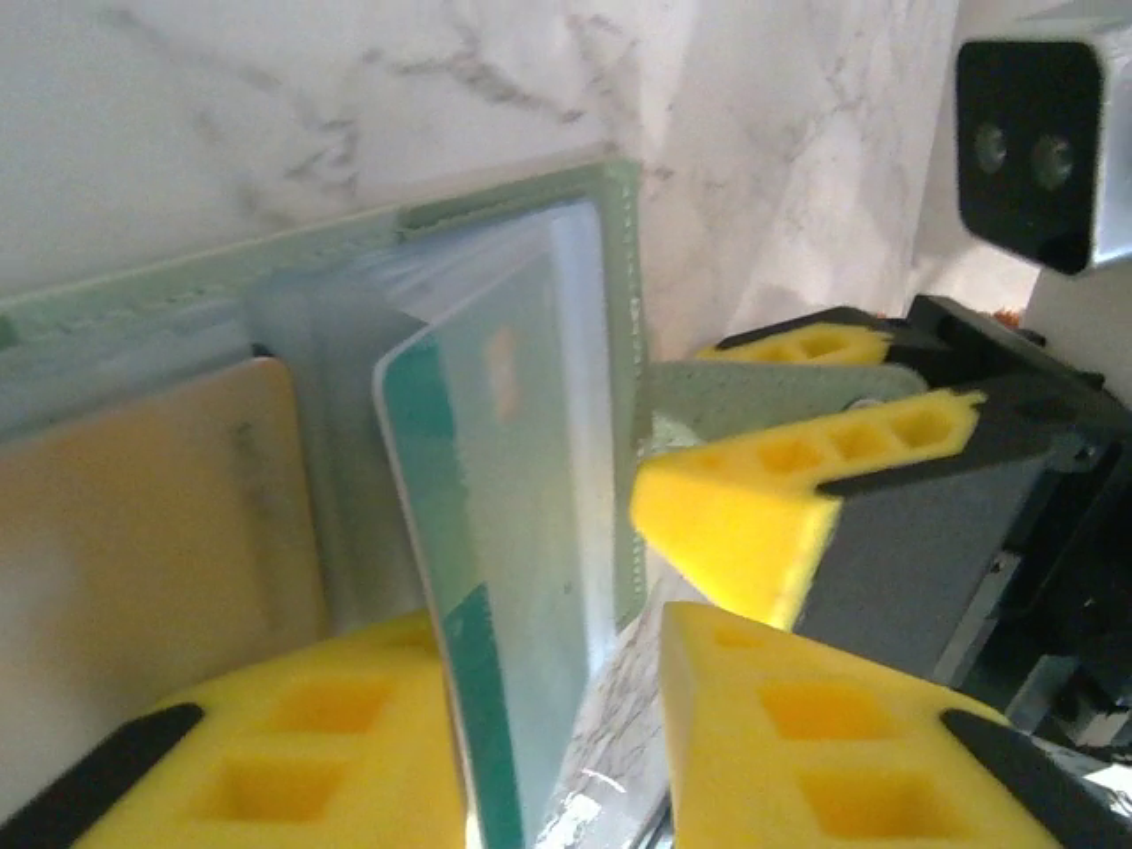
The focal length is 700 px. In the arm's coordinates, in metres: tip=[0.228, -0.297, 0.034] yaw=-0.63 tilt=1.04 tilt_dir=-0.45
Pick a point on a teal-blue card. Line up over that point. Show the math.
Teal-blue card: pixel (515, 533)
Where the gripper would land: (520, 617)
Offset right in the picture ≈ 0.003 m
Offset up in the picture ≈ 0.011 m
Picture right, in the arm's axes = (cos(yaw), sin(yaw)) = (cos(-0.63), sin(-0.63)) = (0.808, -0.589)
Picture up, in the arm's axes = (-sin(yaw), cos(yaw)) = (0.589, 0.808)
Move = offset right · picture right + offset up · picture up = 0.003 · (0.808, -0.589) + 0.011 · (0.589, 0.808) = (0.009, 0.007) m
Target = tip + move = (0.228, -0.297) + (0.009, 0.007) = (0.237, -0.290) m
Length of the move = √(0.009² + 0.007²) = 0.011 m
Lined up to begin with (within 0.02 m)? 0.011 < 0.02, so yes
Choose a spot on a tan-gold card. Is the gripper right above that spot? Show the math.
Tan-gold card: pixel (124, 533)
Where the gripper would land: (520, 617)
Offset right in the picture ≈ -0.041 m
Offset up in the picture ≈ 0.028 m
Picture right, in the arm's axes = (cos(yaw), sin(yaw)) = (cos(-0.63), sin(-0.63)) = (0.808, -0.589)
Picture up, in the arm's axes = (-sin(yaw), cos(yaw)) = (0.589, 0.808)
Move = offset right · picture right + offset up · picture up = -0.041 · (0.808, -0.589) + 0.028 · (0.589, 0.808) = (-0.017, 0.047) m
Target = tip + move = (0.228, -0.297) + (-0.017, 0.047) = (0.211, -0.250) m
Length of the move = √((-0.017)² + 0.047²) = 0.050 m
Lined up (within 0.02 m)? 0.050 ≥ 0.02, so no
